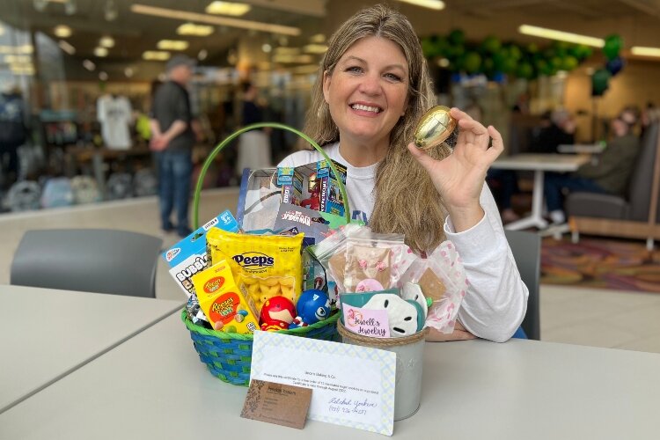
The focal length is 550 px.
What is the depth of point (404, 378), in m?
0.83
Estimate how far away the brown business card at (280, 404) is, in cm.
85.1
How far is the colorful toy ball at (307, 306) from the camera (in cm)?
91.0
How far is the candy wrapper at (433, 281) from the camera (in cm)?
84.2
